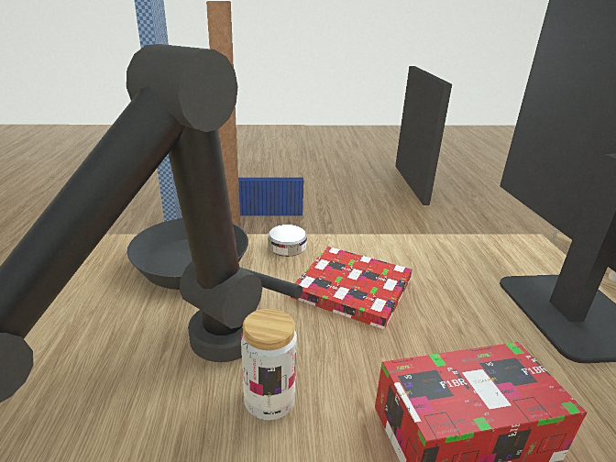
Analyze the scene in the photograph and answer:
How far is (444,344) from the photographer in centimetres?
69.8

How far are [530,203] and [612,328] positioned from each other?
0.263 meters

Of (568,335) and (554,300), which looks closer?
(568,335)

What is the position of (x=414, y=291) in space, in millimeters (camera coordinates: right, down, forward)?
(197, 113, 818)

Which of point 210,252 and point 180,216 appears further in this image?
point 180,216

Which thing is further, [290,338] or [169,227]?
[169,227]

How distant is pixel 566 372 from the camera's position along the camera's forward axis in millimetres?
658

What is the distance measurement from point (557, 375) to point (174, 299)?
0.618 m

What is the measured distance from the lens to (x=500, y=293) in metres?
0.825

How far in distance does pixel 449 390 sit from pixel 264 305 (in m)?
0.352

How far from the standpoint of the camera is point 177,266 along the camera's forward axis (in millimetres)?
852

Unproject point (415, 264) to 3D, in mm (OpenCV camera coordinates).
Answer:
(219, 69, 903)

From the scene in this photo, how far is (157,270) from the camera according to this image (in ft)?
2.739

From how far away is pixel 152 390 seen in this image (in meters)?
0.584

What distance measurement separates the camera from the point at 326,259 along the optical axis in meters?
0.859

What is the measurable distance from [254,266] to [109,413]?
15.52 inches

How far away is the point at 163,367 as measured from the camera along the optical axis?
0.623 m
